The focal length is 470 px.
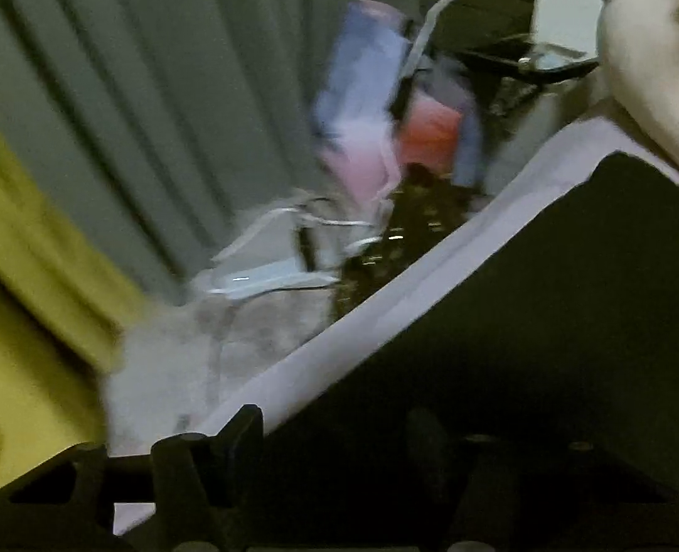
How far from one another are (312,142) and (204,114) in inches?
10.01

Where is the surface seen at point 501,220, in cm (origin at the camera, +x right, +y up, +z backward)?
(9.1, 3.2, -25.1)

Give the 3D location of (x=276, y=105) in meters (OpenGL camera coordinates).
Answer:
(-0.131, 0.360, -0.936)

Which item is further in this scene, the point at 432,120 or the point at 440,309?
the point at 432,120

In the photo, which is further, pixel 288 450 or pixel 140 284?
pixel 140 284

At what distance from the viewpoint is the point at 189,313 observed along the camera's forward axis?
93.8 centimetres

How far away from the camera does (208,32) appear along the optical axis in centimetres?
73.6

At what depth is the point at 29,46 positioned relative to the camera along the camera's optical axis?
0.526 metres

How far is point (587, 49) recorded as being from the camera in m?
0.655

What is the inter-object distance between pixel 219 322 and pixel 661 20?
0.860m

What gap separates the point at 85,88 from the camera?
24.78 inches

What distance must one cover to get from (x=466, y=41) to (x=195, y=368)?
75.8 cm

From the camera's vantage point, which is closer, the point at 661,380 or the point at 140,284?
the point at 661,380

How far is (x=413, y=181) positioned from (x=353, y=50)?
319 millimetres

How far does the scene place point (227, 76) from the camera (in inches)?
32.05

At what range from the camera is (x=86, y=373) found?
2.732 feet

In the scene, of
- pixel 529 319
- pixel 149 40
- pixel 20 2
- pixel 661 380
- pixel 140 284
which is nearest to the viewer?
pixel 661 380

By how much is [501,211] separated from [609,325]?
99 millimetres

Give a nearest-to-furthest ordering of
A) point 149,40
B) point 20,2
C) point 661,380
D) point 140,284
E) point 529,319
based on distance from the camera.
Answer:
point 661,380, point 529,319, point 20,2, point 149,40, point 140,284

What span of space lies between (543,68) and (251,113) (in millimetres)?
555

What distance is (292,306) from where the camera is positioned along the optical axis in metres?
0.893

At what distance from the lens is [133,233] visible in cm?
80.4

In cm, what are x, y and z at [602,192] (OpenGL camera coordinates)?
(15.1, 5.0, -23.7)
